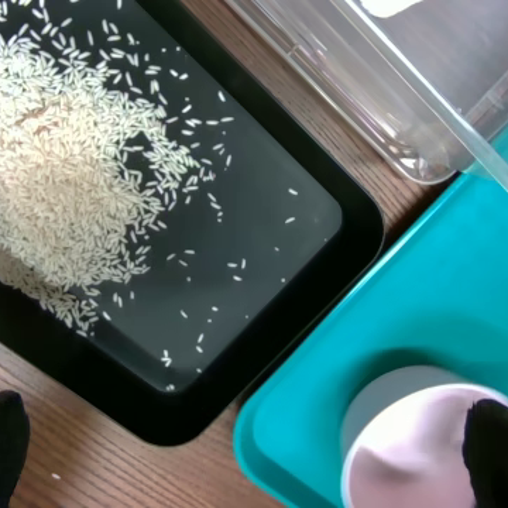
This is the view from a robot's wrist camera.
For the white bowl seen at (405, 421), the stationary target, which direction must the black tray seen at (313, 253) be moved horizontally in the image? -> Right
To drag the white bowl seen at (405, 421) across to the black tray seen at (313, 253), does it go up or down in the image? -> Up
